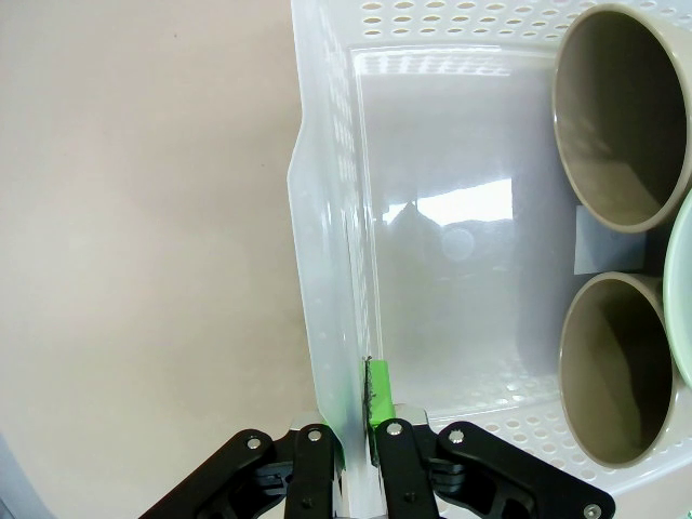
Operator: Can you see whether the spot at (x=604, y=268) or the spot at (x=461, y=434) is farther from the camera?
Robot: spot at (x=604, y=268)
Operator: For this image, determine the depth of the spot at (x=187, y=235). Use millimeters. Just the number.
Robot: 192
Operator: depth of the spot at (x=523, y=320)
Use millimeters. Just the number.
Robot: 195
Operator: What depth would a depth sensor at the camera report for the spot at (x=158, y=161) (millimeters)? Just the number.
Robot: 182
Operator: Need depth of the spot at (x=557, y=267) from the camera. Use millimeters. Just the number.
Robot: 187
